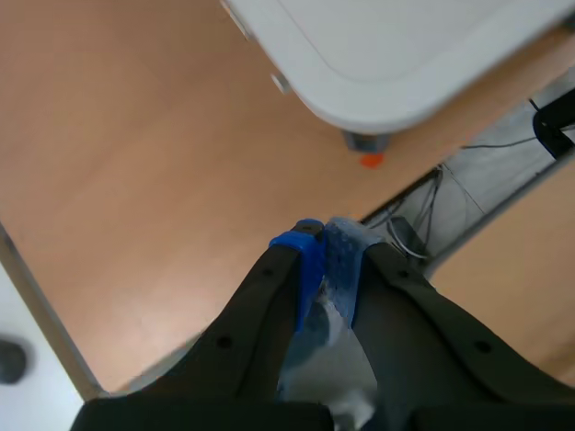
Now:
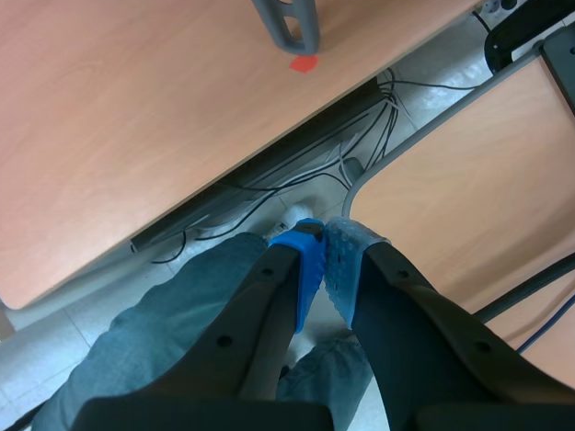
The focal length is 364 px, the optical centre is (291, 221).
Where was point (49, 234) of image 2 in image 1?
[143, 321]
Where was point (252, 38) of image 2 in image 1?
[323, 140]
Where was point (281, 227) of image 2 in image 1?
hidden
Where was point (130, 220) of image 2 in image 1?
[215, 305]
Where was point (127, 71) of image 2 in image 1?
[213, 174]
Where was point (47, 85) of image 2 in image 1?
[145, 190]
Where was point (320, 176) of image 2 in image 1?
hidden
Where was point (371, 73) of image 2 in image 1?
[434, 164]
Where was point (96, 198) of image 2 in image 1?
[185, 287]
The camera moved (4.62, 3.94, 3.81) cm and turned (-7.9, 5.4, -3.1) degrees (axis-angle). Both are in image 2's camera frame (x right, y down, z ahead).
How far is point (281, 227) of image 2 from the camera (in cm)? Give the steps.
In image 1: hidden, so can't triangulate
Depth ≈ 108.4 cm
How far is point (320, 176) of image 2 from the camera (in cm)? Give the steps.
In image 1: hidden, so can't triangulate
Depth ≈ 112.3 cm
